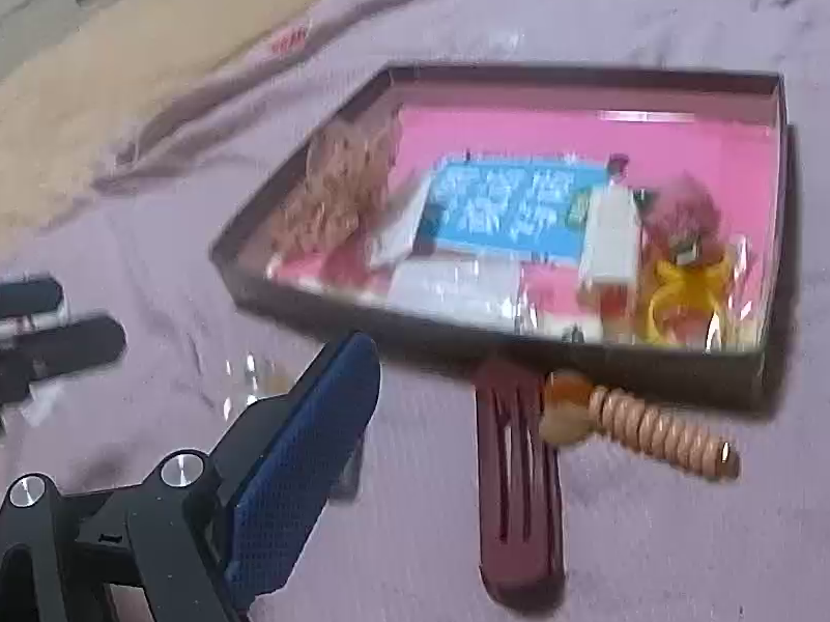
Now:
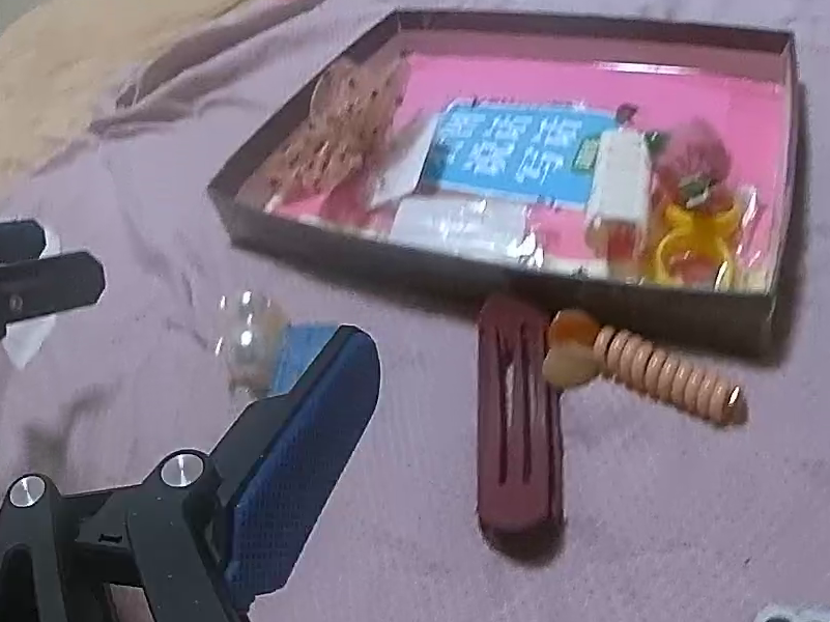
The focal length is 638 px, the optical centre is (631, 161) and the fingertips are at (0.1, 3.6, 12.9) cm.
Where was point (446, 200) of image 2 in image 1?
[441, 261]
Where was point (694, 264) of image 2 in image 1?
[686, 319]
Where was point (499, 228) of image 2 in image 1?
[494, 289]
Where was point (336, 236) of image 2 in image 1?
[334, 302]
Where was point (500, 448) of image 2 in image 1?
[500, 507]
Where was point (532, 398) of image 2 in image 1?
[530, 458]
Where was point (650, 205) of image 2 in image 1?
[640, 263]
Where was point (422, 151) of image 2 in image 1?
[417, 211]
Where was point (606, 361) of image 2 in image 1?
[601, 420]
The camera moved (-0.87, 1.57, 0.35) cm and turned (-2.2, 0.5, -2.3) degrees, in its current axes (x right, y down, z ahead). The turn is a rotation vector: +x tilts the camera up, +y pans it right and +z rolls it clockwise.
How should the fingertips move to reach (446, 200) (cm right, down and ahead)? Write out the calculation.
Same point in image 1: (441, 261)
Lens distortion: too large to triangulate
Depth by eye ~ 30.9 cm
Right of the camera ~ -9.3 cm
Down from the camera ~ 2.0 cm
From the fingertips = (right, down, depth) - fingertips = (-9.3, 2.0, 30.9) - (0.1, 3.6, 12.9) = (-9.4, -1.6, 18.0) cm
If I closed now, would that point be between the fingertips? no
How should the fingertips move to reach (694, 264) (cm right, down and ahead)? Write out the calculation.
Same point in image 1: (686, 319)
Lens distortion: too large to triangulate
Depth by eye ~ 28.4 cm
Right of the camera = (x - centre x) * depth / focal length = (694 - 631) * 28.4 / 638 = 2.8 cm
Down from the camera = (y - centre y) * depth / focal length = (264 - 161) * 28.4 / 638 = 4.6 cm
From the fingertips = (right, down, depth) - fingertips = (2.8, 4.6, 28.4) - (0.1, 3.6, 12.9) = (2.7, 1.0, 15.5) cm
If I closed now, would that point be between the fingertips? no
